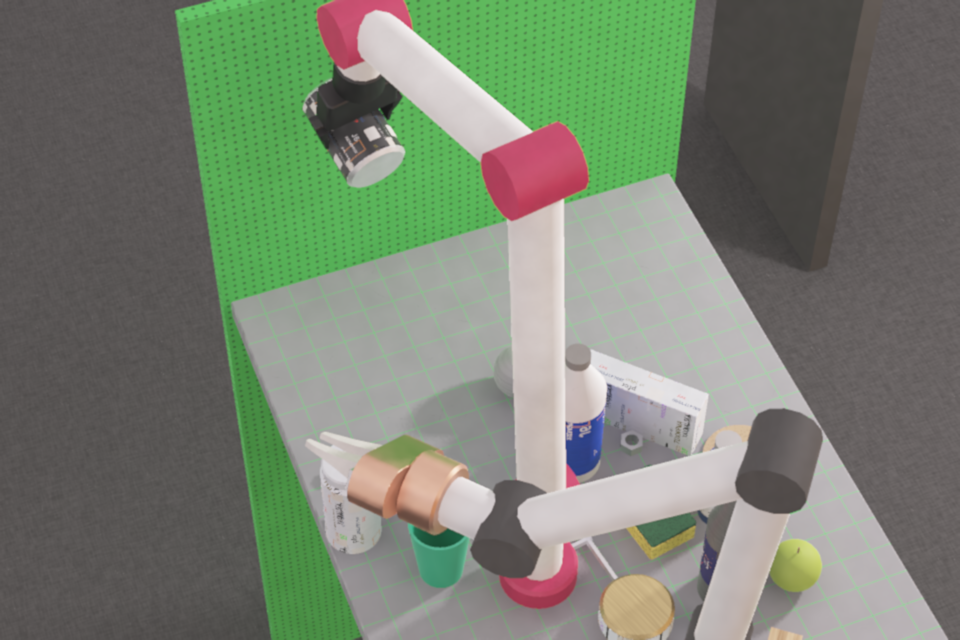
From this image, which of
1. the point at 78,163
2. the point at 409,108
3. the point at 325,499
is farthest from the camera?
the point at 78,163

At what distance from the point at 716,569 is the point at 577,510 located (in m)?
0.175

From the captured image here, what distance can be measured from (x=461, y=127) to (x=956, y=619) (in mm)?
1831

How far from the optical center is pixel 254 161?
2.468 meters

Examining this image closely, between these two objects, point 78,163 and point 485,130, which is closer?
point 485,130

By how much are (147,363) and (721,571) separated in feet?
6.389

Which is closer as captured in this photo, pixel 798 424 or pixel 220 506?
pixel 798 424

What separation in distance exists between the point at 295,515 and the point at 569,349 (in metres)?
0.864

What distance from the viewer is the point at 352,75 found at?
2162 millimetres

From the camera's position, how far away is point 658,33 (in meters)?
2.565

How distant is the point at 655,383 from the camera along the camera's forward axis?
2.469 m

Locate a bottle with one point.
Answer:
(583, 412)

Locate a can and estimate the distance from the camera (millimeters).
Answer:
(636, 609), 2333 millimeters

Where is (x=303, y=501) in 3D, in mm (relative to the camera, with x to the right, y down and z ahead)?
(-259, 267, 3055)

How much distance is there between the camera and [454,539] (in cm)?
239.3

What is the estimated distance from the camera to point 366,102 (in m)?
2.211

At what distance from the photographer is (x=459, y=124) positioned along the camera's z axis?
194.7 centimetres

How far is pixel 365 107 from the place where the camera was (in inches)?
88.62

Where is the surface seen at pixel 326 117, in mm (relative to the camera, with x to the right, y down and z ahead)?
(-165, -217, 2232)
